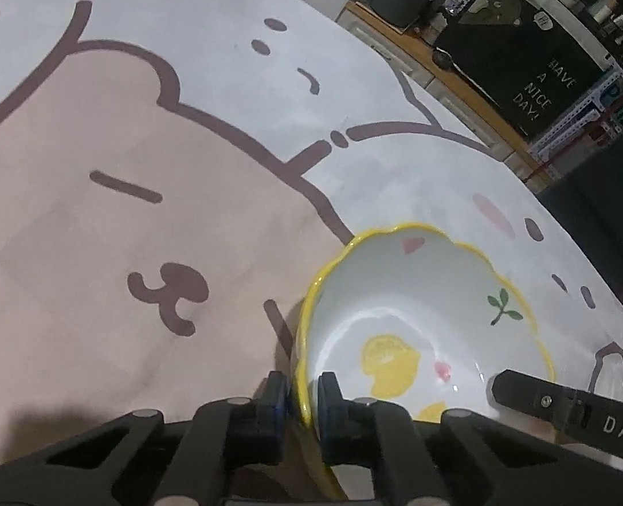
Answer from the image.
Input: Distance, pixel (x=375, y=16) to pixel (x=305, y=78)? In meters, please.
Output: 1.685 m
Input: how far pixel (x=311, y=111) from pixel (x=359, y=193)
In meters, please.
Output: 0.067 m
Input: What is the Euclidean distance between pixel (x=620, y=242) and pixel (x=333, y=189)? In meters, please.
Output: 0.987 m
Input: Between pixel (x=379, y=298) and pixel (x=375, y=16), how much farther out is the latter? In meters, please.
Output: 1.475 m
Input: Give me the range from the camera to pixel (x=333, y=189). In meters, please.
Output: 0.245 m
Input: Give the depth of pixel (x=620, y=242) relative to the camera. In meters, please.
Output: 0.873 m
Input: What's the distance to pixel (x=311, y=111) from the camera position? In meters, please.
Output: 0.274 m
Input: More than 0.61 m between the camera and pixel (x=359, y=193)? Yes or no?
Output: no
